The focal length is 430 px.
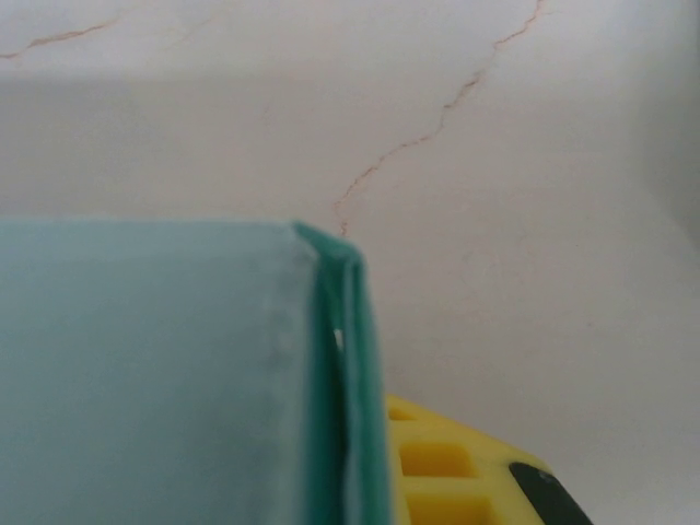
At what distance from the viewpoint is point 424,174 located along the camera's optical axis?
130 mm

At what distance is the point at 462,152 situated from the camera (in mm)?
131

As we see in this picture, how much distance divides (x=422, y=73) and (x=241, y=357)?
10.2 cm

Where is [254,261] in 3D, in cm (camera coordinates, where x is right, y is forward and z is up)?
(-2.6, 12.0, 0.0)

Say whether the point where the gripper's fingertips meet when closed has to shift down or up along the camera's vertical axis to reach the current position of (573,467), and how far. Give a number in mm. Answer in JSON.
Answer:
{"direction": "down", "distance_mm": 20}

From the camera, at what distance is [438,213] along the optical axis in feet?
0.417

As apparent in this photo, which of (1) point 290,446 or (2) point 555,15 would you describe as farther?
(2) point 555,15

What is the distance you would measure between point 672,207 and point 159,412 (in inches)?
6.05

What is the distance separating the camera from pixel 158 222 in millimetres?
127

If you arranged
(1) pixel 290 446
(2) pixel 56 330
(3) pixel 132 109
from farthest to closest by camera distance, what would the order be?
(3) pixel 132 109 > (2) pixel 56 330 > (1) pixel 290 446

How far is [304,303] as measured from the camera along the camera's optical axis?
0.378 feet

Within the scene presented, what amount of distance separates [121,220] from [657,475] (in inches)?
6.48

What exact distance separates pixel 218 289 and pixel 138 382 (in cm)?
3.0

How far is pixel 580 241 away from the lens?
0.125m

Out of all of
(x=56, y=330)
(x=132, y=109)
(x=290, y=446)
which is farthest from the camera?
(x=132, y=109)

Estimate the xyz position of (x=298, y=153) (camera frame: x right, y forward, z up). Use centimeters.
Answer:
(-1.5, 13.2, 3.3)

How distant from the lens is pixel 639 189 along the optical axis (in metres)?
0.127

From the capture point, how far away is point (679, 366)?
4.60 inches

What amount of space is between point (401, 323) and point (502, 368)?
30 millimetres

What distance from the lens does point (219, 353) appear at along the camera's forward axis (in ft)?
0.358

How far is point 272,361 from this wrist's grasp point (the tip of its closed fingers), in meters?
0.026

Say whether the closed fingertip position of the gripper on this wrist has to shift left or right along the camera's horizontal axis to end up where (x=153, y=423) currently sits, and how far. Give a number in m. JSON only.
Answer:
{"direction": "left", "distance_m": 0.049}

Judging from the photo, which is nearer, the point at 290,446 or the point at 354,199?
the point at 290,446

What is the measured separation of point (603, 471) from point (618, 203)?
0.075 metres

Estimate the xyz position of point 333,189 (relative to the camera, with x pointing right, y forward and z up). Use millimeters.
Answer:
(-4, 129, 22)

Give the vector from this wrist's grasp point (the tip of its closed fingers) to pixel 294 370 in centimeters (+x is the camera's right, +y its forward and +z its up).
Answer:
(-1.5, 1.3, 0.7)

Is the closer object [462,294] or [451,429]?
[451,429]
